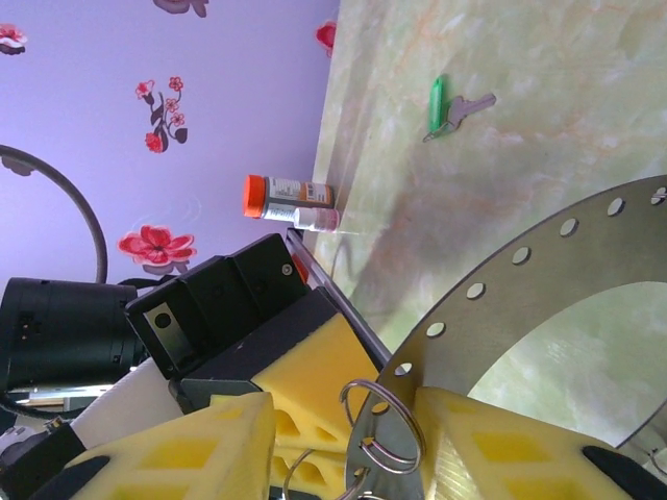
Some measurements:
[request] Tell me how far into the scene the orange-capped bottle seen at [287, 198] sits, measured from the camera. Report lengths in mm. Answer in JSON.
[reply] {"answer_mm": 493}
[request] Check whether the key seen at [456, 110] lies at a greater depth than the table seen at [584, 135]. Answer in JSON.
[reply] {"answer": true}
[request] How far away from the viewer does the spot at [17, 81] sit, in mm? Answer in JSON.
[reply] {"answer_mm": 534}
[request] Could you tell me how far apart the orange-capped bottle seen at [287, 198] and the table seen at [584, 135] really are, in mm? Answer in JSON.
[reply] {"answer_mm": 348}
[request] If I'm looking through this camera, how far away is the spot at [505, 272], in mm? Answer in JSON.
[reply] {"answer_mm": 83}
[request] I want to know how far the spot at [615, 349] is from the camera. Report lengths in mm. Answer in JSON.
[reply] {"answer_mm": 175}
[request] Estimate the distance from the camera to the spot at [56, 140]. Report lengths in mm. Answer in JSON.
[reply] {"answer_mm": 570}
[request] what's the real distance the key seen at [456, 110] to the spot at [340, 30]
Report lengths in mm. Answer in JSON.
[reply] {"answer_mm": 325}
